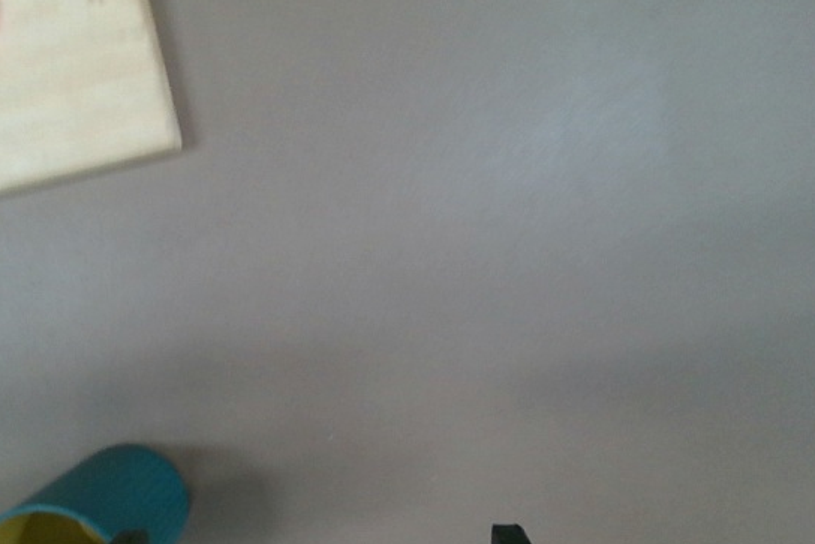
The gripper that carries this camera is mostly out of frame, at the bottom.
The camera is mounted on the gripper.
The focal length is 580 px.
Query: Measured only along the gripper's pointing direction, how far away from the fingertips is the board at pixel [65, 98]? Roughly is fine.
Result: about 0.17m
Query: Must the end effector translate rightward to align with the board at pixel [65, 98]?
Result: no
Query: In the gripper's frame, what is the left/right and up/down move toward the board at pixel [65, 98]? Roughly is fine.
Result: 0.15m to the left; 0.17m up
